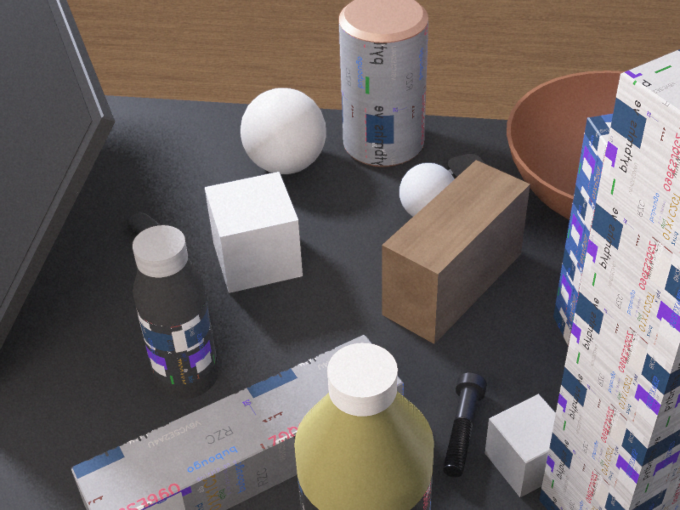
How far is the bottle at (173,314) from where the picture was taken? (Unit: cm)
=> 59.4
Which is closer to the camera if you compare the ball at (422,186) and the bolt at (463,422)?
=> bolt
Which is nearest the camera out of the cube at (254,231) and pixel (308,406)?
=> pixel (308,406)
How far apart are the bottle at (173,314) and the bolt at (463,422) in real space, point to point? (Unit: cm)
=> 18.5
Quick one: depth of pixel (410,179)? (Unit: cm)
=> 74.0
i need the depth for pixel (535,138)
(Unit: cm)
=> 78.8
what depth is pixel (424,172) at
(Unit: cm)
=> 73.8
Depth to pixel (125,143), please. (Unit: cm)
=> 84.4
